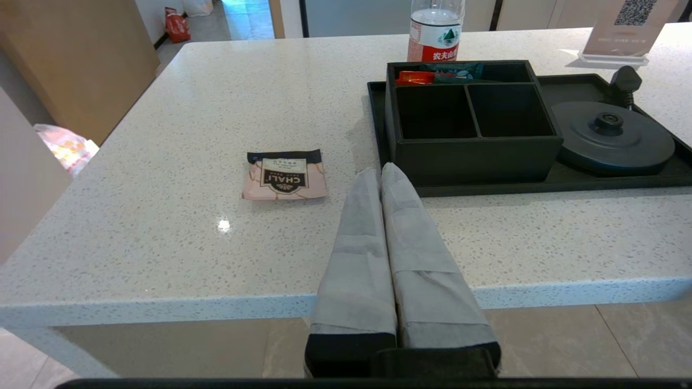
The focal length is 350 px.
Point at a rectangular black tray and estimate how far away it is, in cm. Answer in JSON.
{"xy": [580, 87], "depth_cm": 53.7}
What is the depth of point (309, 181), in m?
0.397
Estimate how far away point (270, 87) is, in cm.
56.9
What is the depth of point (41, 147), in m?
1.463
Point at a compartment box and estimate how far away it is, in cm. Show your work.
Pixel: (472, 133)
Opposite edges: (472, 83), (474, 182)
Size in the image = √((474 - 472)² + (182 - 83)²) = 99 px
Actual size ≈ 11.1 cm
Distance = focal length × actual size / size in the image = 350 × 11.1 / 99 = 39.2 cm
